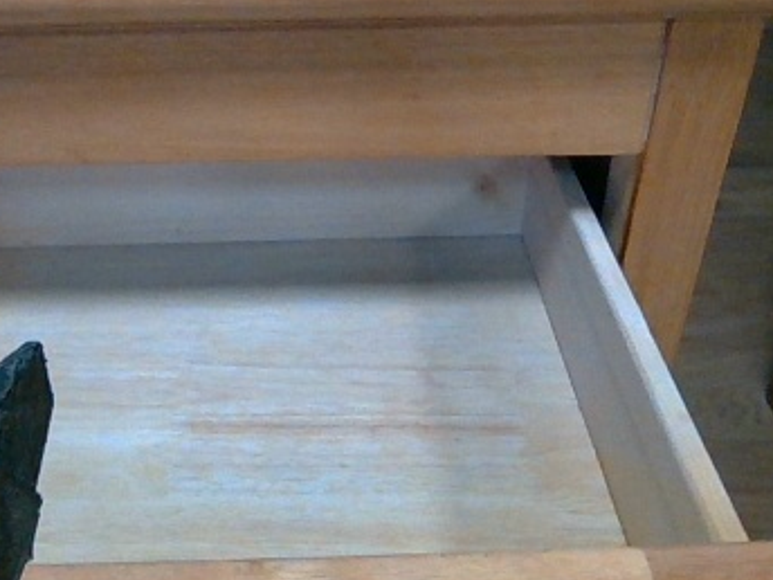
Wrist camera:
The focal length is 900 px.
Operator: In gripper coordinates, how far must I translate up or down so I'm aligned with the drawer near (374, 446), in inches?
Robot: down by 8.8
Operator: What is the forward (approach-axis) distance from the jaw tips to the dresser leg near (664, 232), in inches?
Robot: 9.9
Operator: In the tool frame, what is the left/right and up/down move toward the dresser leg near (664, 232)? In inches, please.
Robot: right by 5.5 and down by 6.0
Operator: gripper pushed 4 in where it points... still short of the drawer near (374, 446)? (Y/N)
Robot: Y
